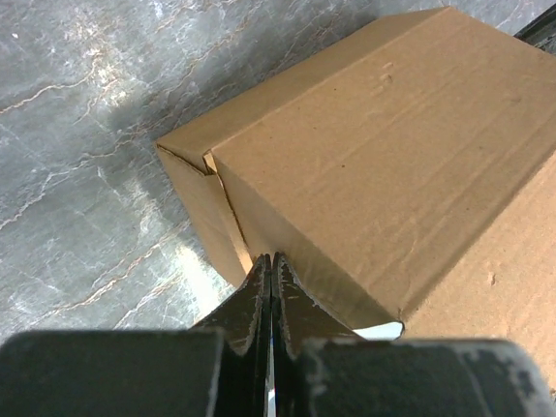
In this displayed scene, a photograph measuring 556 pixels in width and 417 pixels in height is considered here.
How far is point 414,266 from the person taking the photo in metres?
0.12

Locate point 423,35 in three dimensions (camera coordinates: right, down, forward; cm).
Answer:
(7.5, -9.0, 19.6)

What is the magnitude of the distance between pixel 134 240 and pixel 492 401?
18.6cm

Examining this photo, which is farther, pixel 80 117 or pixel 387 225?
pixel 80 117

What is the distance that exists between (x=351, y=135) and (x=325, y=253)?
0.05 m

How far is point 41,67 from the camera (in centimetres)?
14.1

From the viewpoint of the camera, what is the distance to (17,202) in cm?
15.1

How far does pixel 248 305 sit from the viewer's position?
3.60 inches

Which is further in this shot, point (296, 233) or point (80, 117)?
point (80, 117)

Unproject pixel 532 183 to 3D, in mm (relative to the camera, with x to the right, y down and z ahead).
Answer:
(97, -10, 144)

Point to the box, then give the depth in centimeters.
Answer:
(395,153), 14.9 centimeters

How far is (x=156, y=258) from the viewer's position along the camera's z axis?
205 millimetres

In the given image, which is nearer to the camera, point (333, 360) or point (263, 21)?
point (333, 360)

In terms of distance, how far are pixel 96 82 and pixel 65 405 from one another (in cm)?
15.4

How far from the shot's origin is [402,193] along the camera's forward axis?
138 millimetres

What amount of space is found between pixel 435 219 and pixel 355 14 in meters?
0.17

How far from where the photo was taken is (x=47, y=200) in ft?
0.52

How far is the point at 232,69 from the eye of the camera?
195 millimetres
